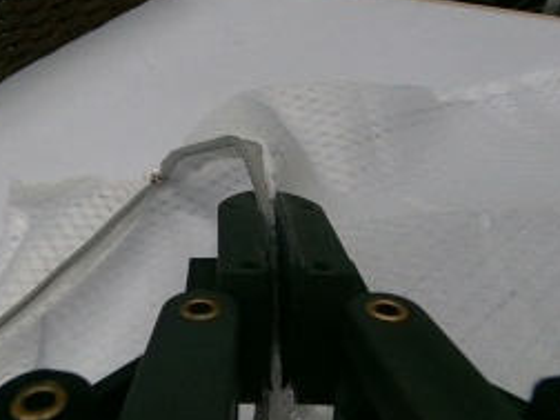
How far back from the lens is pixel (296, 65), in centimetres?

Maybe 33.9 centimetres.

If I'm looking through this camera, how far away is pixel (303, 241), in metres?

Roughly 0.087 metres.

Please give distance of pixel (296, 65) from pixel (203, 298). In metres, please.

The distance is about 0.289 metres.

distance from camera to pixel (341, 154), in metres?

0.242 metres or so.

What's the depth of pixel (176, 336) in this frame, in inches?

About 2.6 inches from the camera.

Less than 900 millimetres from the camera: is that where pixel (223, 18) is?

Yep.

